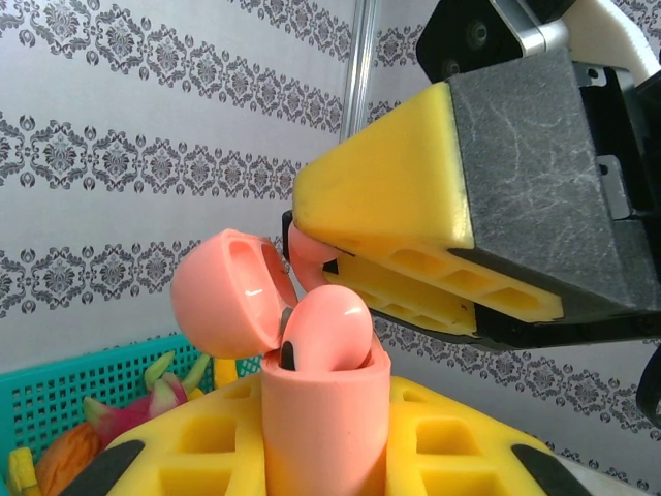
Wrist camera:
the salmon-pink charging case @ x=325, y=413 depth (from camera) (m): 0.056
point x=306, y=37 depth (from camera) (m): 0.688
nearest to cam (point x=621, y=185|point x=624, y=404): point x=621, y=185
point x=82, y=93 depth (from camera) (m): 0.433
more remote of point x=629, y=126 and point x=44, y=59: point x=44, y=59
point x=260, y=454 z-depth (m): 0.059
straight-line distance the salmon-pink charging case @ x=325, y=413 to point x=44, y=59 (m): 0.492
